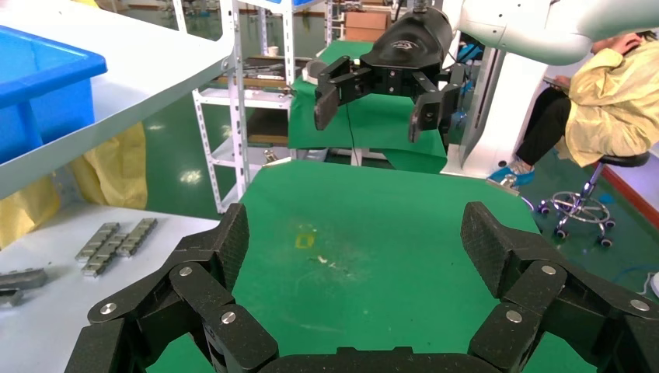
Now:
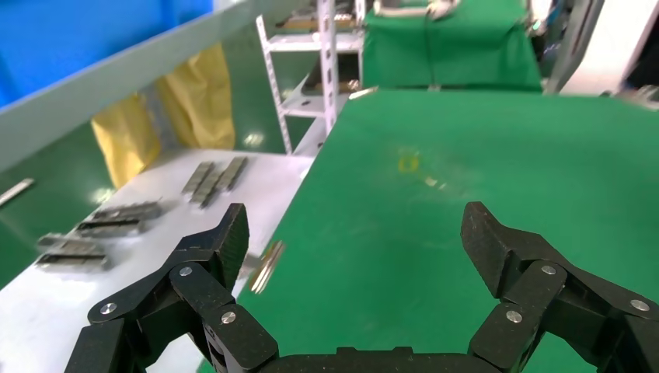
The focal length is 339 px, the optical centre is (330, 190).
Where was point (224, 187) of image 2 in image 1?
[125, 252]
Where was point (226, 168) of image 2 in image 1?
[131, 230]
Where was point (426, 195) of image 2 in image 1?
[315, 274]
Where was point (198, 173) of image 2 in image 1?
[99, 236]
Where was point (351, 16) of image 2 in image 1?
[283, 79]
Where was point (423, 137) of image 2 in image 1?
[323, 213]
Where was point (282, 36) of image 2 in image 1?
[215, 90]
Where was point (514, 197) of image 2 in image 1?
[392, 277]
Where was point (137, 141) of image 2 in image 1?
[30, 197]
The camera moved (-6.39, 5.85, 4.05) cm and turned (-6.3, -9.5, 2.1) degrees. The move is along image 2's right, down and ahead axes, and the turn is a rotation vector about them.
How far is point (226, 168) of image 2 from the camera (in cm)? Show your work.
In image 1: (131, 230)
Lens distortion: small
Corrected for the turn = (131, 230) rotated by (6.3, 9.5, -2.1) degrees = (202, 197)
Disparity in y = 197 − 168 = 29 px
Pixels from centre = 197 − 190 = 7 px
Depth = (focal length × move down − pixels from centre × move ahead) ÷ disparity = (339 × 5.85 − 7 × 4.05) ÷ 29 = (1983.15 − 28.35) ÷ 29 = 1954.8 ÷ 29 = 67.4 cm
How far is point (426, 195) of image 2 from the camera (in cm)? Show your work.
In image 1: (315, 274)
Lens distortion: small
Corrected for the turn = (315, 274) rotated by (6.3, 9.5, -2.1) degrees = (374, 235)
Disparity in x = 374 − 426 = -52 px
Pixels from centre = 374 − 330 = 44 px
Depth = (focal length × move right − pixels from centre × move ahead) ÷ disparity = (339 × (-6.39) − 44 × 4.05) ÷ (-52) = (-2166.21 − 178.2) ÷ (-52) = -2344.41 ÷ (-52) = 45.1 cm
